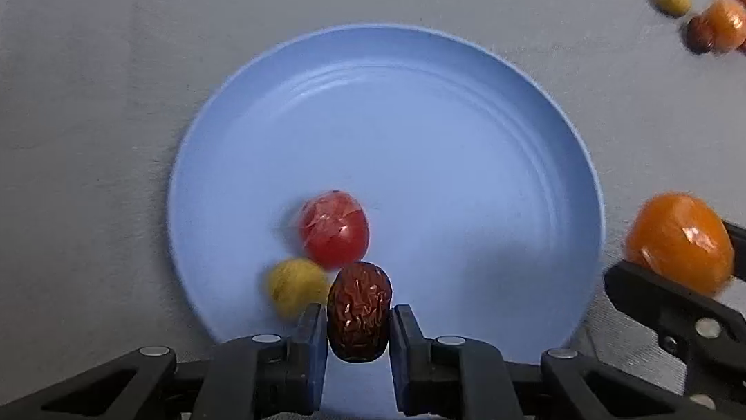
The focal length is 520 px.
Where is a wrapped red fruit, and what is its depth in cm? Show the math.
Pixel: (334, 230)
Endpoints: (301, 243), (366, 216)
Size in the image = sqrt((366 - 301)**2 + (243 - 216)**2) = 70 px
Actual size ~ 2.9 cm
Distance = focal length * actual size / size in the image = 520 * 2.9 / 70 = 21.5 cm
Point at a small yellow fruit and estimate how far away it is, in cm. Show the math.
Pixel: (294, 284)
Endpoints: (270, 303), (322, 268)
Size in the image = sqrt((322 - 270)**2 + (303 - 268)**2) = 63 px
Actual size ~ 2.6 cm
Distance = focal length * actual size / size in the image = 520 * 2.6 / 63 = 21.5 cm
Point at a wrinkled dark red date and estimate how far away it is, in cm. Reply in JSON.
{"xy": [360, 310], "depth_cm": 14.4}
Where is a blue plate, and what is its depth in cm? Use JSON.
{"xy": [445, 118], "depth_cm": 26.1}
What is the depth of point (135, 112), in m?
0.263
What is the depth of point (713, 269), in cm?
13.2
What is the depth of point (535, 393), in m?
0.090
